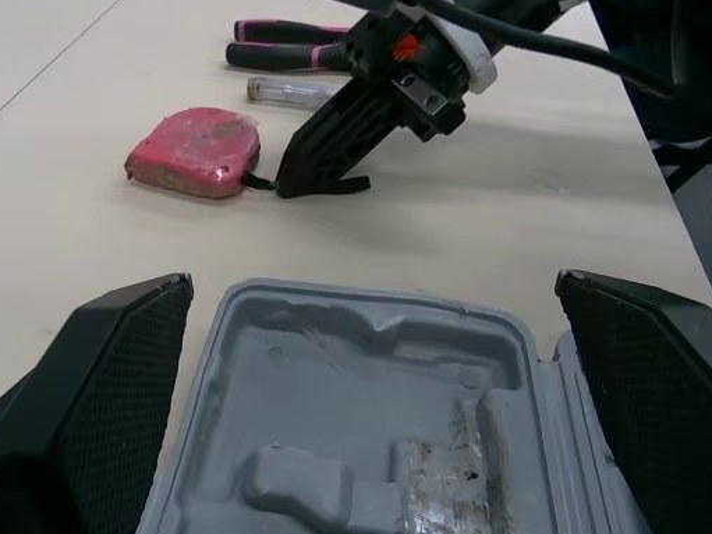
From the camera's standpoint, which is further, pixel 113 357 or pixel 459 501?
pixel 459 501

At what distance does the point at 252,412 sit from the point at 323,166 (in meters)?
0.132

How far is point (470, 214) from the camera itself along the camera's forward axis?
11.29 inches

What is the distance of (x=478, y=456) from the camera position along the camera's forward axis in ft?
0.611

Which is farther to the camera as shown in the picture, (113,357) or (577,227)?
(577,227)

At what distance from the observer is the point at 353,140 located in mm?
267

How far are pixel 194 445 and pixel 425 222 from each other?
0.157m

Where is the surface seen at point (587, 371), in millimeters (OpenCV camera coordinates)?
(39, 18, 95)

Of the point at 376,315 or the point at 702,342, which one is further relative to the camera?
the point at 376,315

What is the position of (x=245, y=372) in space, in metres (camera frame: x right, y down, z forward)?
(-0.041, 0.039, 0.200)

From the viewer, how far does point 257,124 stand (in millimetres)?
335

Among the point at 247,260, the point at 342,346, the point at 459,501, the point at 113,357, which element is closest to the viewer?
the point at 113,357

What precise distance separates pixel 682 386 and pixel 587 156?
0.960 ft

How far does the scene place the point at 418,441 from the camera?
18.9cm

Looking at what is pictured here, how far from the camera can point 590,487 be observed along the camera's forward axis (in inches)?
6.96

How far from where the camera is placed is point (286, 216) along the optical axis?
27.7 centimetres

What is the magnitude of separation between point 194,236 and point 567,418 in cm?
18.2

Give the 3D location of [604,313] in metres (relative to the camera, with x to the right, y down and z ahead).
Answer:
(0.039, 0.007, 0.088)

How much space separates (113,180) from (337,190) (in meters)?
0.122

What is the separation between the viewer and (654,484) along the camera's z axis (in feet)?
0.249

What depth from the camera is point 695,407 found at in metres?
0.067

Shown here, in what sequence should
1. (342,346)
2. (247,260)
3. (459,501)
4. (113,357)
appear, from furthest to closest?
(247,260)
(342,346)
(459,501)
(113,357)

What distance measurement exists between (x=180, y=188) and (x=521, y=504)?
0.212m
